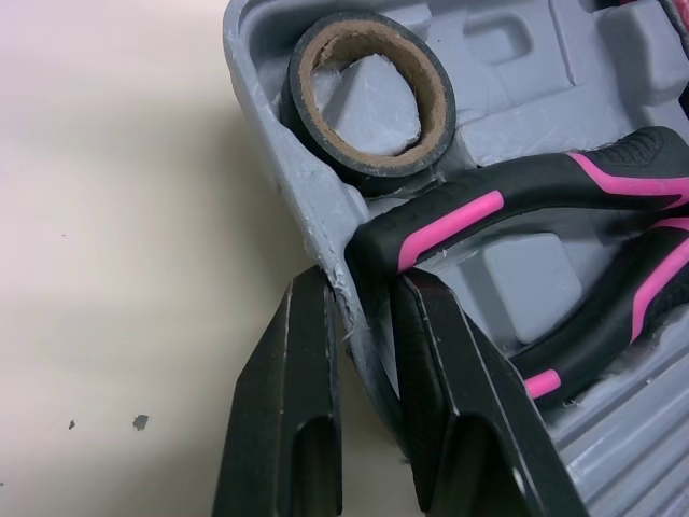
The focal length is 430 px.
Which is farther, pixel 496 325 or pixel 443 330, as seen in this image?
pixel 496 325

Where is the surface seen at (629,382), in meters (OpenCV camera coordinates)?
(0.074, 0.033, 0.109)

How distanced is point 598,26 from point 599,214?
0.064m

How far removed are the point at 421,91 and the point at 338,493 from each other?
3.53 inches

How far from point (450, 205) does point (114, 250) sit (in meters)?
0.086

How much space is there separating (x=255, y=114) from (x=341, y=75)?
1.10 inches

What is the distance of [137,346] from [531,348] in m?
0.096

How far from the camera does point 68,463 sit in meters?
0.089

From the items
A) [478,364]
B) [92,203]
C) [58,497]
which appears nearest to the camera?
[478,364]

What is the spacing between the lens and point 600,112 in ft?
0.412

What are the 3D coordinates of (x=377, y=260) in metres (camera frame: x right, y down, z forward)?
(0.006, 0.000, 0.083)

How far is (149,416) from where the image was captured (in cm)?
9.6

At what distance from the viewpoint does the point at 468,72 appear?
117 mm

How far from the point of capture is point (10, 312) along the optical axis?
0.329 ft

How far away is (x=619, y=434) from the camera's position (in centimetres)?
10.3

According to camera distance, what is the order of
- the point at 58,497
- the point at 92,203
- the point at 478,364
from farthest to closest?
the point at 92,203 → the point at 58,497 → the point at 478,364

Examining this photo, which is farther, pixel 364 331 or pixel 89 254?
pixel 89 254

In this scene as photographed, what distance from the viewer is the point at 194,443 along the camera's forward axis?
0.097 meters

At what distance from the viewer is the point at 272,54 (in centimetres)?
10.2

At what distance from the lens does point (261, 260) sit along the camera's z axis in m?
0.111

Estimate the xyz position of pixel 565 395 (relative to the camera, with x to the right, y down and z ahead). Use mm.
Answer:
(53, 33, 101)
